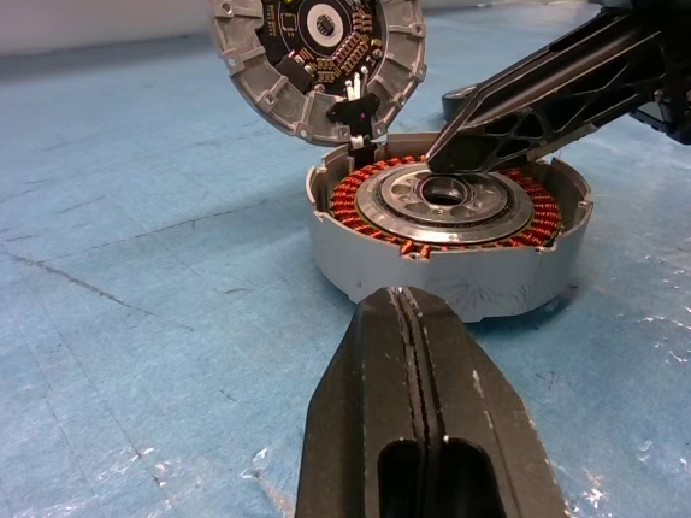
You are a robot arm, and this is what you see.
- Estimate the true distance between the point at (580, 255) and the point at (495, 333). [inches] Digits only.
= 2.4
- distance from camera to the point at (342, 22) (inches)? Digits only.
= 7.4
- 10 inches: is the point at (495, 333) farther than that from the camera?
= No.
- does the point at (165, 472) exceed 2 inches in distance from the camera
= Yes.
